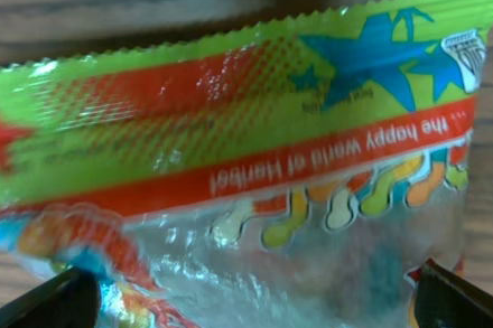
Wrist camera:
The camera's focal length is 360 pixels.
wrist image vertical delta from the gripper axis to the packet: Up: 1.1 in
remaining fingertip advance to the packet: 0.3 in
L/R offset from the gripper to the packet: Left: 0.3 in
